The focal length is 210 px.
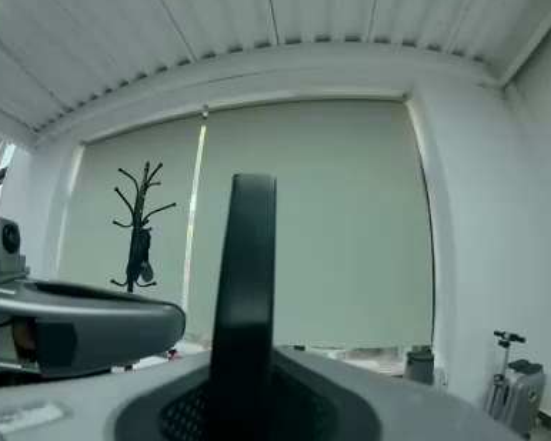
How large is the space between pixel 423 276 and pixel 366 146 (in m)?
1.057

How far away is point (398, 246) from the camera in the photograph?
4.648ft

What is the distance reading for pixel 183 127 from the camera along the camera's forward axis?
1.912 meters

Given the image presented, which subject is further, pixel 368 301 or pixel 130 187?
pixel 130 187

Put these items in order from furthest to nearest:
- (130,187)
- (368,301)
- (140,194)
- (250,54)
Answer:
(130,187) → (250,54) → (368,301) → (140,194)

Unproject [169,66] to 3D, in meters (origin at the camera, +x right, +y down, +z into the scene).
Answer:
(-1.007, -1.536, 1.728)

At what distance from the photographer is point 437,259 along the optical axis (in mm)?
1329

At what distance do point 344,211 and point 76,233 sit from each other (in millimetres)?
2706

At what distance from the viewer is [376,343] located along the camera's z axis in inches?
50.11

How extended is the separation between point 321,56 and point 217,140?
113.9 cm

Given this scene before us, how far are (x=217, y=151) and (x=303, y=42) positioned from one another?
123.8cm

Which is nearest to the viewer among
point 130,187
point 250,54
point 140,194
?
point 140,194

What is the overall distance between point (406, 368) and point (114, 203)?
279.8cm

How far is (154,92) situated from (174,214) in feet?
4.139

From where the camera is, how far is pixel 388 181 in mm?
1535

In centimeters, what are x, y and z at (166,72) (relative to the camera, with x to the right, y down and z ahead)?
(-104.1, -148.6, 174.7)

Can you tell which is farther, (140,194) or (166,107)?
(166,107)

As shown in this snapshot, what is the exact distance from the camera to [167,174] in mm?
1800

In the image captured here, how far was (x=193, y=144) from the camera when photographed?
1840 mm

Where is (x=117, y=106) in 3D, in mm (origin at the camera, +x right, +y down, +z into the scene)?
(-1651, -1255, 1821)

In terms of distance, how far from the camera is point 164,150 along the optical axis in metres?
1.875

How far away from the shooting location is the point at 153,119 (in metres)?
1.948
